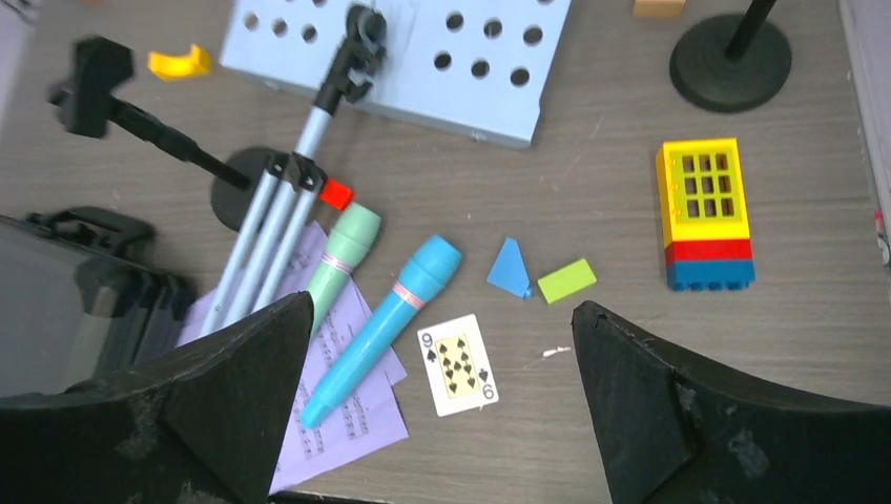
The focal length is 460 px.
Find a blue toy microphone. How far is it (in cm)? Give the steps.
Location: (425, 275)
Edges: (302, 424), (450, 244)
Size in pixels = sqrt((450 - 302)^2 + (424 - 244)^2) = 233 px
Physical size ≈ 23.5 cm
Distance from the camera = focal length * physical size / size in pixels = 460 * 23.5 / 233 = 46.4 cm
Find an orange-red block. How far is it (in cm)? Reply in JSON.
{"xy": [703, 249], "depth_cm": 40.2}
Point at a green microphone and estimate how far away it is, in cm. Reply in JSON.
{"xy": [354, 233], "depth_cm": 47.0}
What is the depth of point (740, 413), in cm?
6.4
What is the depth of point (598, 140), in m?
0.48
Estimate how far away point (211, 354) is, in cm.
9.1
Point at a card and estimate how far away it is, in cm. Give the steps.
Location: (453, 351)
Edges: (446, 323), (469, 409)
Size in pixels = sqrt((469 - 446)^2 + (409 - 323)^2) = 89 px
Physical size ≈ 8.7 cm
Distance from the camera = focal length * physical size / size in pixels = 460 * 8.7 / 89 = 45.0 cm
